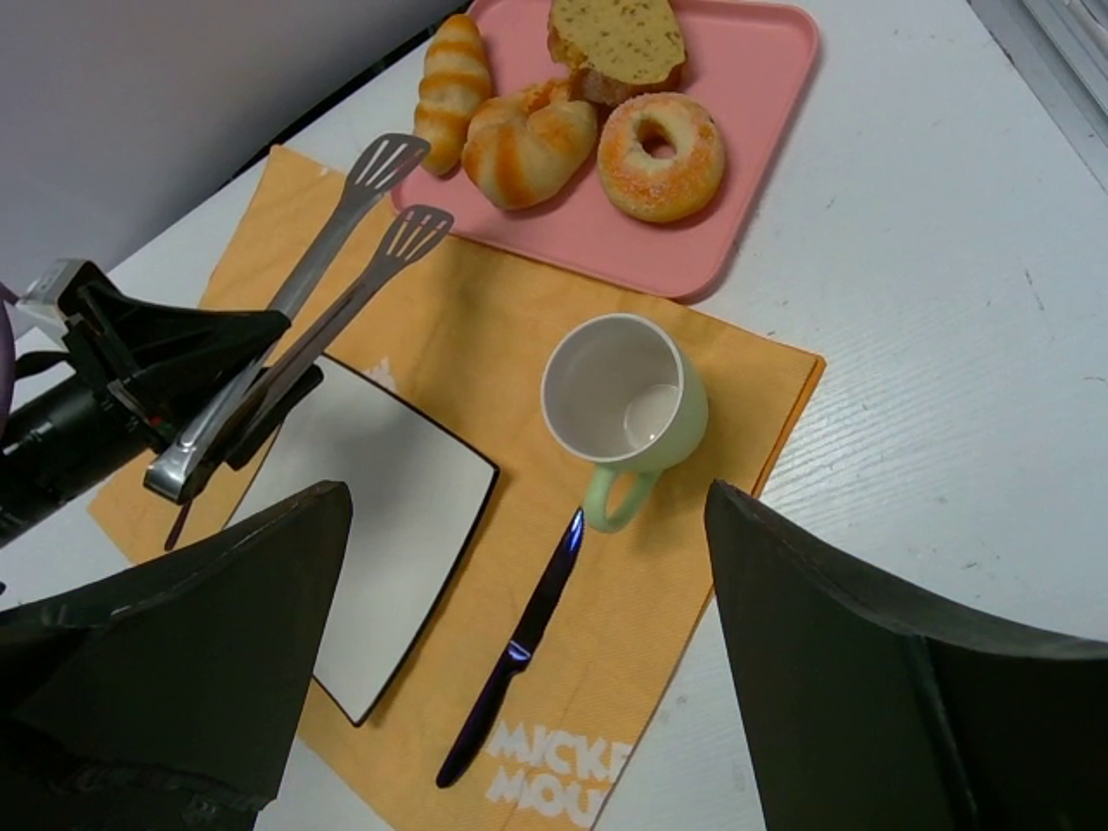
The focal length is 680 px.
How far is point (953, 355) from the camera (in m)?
0.386
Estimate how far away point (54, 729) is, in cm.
6.2
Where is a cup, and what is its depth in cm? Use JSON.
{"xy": [625, 402], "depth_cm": 44.9}
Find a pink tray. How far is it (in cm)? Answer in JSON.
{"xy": [752, 51], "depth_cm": 47.4}
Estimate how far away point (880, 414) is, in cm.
39.6
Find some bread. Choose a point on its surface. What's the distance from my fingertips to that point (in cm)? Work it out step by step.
Where the fingertips would meet: pixel (525, 501), depth ~ 14.9 cm
Bread: pixel (456, 85), depth ~ 54.0 cm
Ahead = object depth - fingertip depth = 54.0 - 14.9 = 39.1 cm
Right of the fingertips ~ -7.3 cm
Down from the fingertips ~ -28.9 cm
Straight-line distance = sqrt(ahead**2 + right**2 + down**2) = sqrt(39.1**2 + (-7.3)**2 + (-28.9)**2) = 49.2 cm
